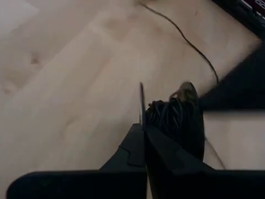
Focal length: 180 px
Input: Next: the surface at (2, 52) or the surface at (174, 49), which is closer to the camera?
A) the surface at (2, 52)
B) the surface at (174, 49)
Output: A) the surface at (2, 52)
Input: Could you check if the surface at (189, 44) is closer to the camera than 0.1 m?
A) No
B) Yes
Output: A) No
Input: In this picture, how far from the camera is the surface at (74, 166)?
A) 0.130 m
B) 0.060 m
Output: A) 0.130 m
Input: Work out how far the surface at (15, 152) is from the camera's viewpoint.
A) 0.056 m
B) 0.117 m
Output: B) 0.117 m
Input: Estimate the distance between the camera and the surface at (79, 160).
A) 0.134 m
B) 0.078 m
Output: A) 0.134 m
